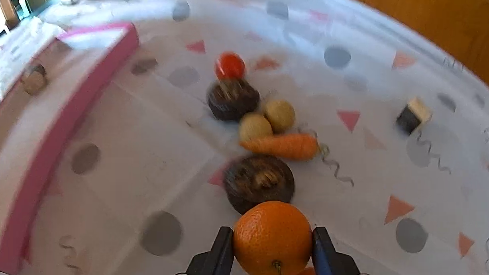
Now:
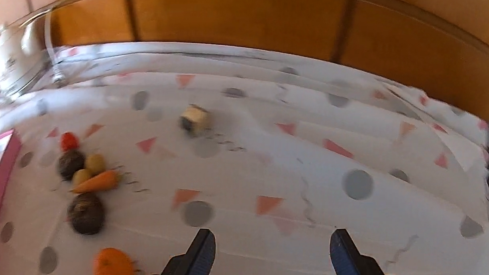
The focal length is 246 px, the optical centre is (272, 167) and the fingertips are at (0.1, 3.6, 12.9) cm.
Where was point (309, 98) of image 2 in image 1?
out of view
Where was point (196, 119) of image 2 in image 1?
[423, 118]
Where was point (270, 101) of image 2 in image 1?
[475, 128]
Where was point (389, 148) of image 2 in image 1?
out of view
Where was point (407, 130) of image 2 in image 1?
out of view
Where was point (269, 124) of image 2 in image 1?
[473, 154]
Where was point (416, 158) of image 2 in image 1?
out of view
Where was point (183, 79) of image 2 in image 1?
[398, 59]
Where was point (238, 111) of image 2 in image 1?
[448, 125]
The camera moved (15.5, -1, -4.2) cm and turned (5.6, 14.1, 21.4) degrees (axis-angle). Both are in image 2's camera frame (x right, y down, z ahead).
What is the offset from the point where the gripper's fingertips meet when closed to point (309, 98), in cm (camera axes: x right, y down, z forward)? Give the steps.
Match in image 1: out of view, so can't triangulate
Estimated depth ≈ 30.0 cm
Right of the camera ≈ 4.7 cm
Down from the camera ≈ -8.8 cm
From the fingertips = (right, down, depth) − fingertips = (4.7, -8.8, 30.0) − (0.1, 3.6, 12.9) = (4.6, -12.4, 17.1) cm
Between the fingers? no
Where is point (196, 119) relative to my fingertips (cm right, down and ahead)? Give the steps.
Match in image 1: (423, 118)
Lens distortion: too large to triangulate
Estimated depth ≈ 27.0 cm
Right of the camera ≈ -8.8 cm
Down from the camera ≈ -5.6 cm
From the fingertips = (right, down, depth) − fingertips = (-8.8, -5.6, 27.0) − (0.1, 3.6, 12.9) = (-8.9, -9.2, 14.1) cm
Between the fingers? no
